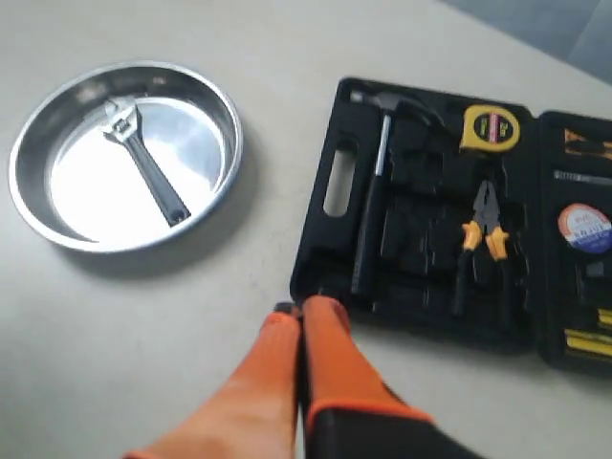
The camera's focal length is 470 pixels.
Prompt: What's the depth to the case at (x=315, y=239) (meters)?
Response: Close to 0.437 m.

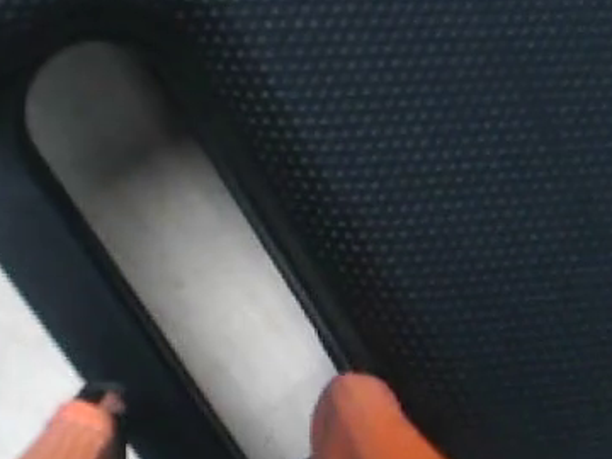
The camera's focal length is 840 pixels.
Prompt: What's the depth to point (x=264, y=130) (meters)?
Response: Close to 0.111 m.

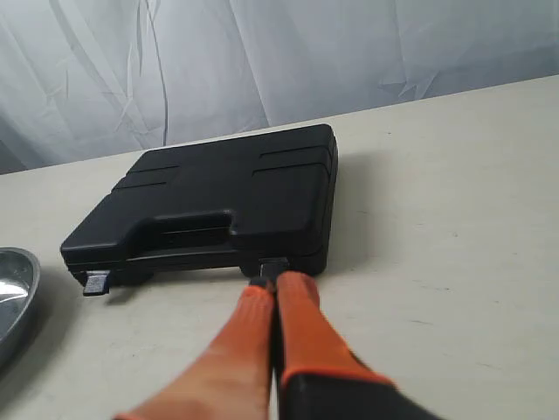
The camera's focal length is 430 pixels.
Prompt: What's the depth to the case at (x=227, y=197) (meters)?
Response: Close to 0.442 m.

